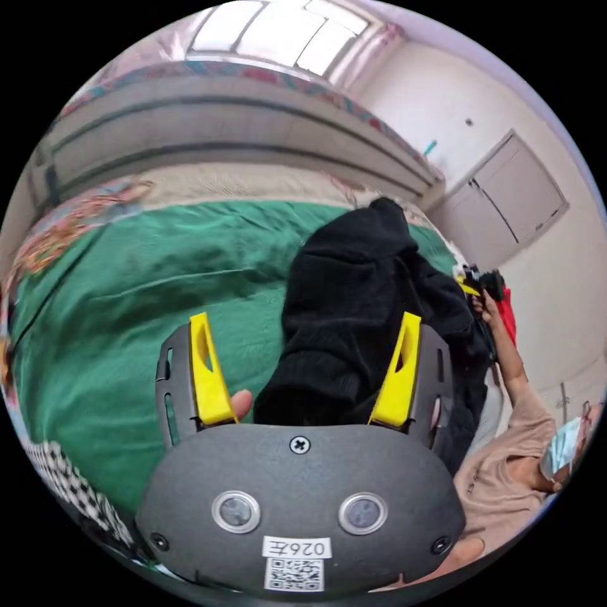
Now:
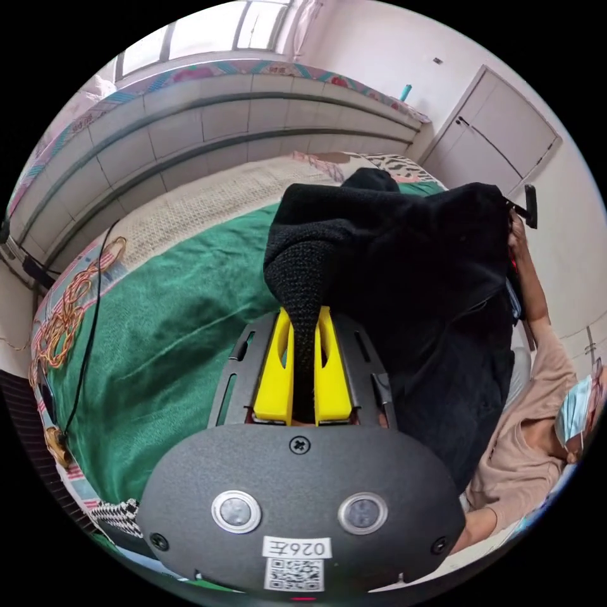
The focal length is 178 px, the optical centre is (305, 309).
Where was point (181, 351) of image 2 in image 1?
[173, 289]
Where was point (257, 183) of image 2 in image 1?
[285, 183]
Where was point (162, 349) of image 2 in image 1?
[154, 280]
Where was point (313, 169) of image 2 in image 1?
[334, 188]
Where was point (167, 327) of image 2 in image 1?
[169, 261]
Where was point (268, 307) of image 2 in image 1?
[270, 276]
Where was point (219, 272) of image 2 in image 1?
[235, 232]
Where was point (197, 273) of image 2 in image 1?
[216, 227]
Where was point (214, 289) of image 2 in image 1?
[227, 243]
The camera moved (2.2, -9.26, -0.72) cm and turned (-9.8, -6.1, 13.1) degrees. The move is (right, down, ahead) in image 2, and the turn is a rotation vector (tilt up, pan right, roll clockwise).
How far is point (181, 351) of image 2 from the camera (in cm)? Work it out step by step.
Match in image 1: (173, 289)
Lens distortion: too large to triangulate
Depth ≈ 24.0 cm
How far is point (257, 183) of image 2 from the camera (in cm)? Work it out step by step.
Match in image 1: (285, 183)
Lens distortion: too large to triangulate
Depth ≈ 40.9 cm
